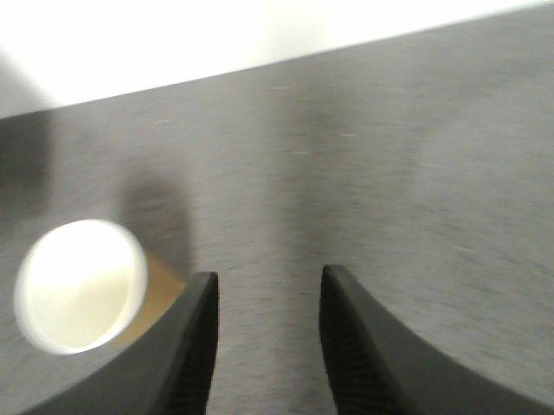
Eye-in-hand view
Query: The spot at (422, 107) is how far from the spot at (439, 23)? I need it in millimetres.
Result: Roughly 93 mm.
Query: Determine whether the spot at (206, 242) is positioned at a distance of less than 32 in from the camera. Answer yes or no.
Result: yes
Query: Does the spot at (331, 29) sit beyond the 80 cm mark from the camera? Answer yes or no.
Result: no
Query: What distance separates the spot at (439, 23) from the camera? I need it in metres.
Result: 0.447 m or so.
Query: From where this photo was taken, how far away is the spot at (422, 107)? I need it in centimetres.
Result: I'd estimate 43.1 cm.
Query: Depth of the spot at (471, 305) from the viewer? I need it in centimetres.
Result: About 35.0 cm.
